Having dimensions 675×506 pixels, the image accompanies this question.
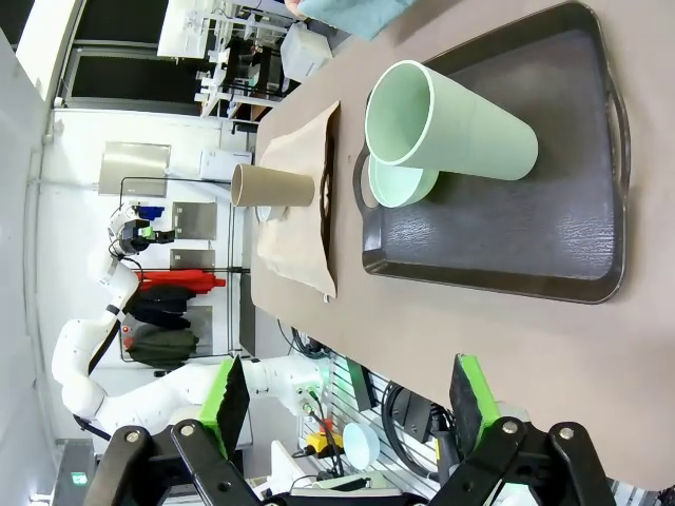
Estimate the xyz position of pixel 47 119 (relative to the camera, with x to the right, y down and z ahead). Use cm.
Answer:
(-308.6, -149.4, 295.6)

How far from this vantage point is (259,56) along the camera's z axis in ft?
8.994

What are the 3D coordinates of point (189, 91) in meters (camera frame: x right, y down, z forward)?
(-1.707, -1.907, 3.743)

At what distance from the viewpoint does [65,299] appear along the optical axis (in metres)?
3.358

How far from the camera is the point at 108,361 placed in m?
3.615

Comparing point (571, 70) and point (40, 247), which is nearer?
point (571, 70)

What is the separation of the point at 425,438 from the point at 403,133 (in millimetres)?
589

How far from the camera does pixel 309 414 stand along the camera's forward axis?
100.2 cm

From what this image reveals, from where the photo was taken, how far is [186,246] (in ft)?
13.382

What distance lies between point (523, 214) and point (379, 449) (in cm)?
65.0

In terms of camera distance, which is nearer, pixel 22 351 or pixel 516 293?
pixel 516 293

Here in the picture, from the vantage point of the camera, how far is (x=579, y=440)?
0.083 m

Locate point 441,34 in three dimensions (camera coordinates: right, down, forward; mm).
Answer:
(135, -312, 447)

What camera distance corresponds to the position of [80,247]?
134.75 inches

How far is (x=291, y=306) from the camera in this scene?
0.899m

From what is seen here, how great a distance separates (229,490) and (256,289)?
43.02 inches

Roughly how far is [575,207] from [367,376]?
0.680 m

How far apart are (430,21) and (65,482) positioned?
173.77 inches

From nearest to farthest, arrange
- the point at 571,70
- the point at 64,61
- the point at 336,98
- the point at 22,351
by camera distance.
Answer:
1. the point at 571,70
2. the point at 336,98
3. the point at 22,351
4. the point at 64,61

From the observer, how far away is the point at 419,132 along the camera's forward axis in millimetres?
343

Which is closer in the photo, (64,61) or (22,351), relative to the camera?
(22,351)

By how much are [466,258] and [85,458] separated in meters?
4.464

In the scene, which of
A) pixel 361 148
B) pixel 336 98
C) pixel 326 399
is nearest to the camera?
pixel 361 148
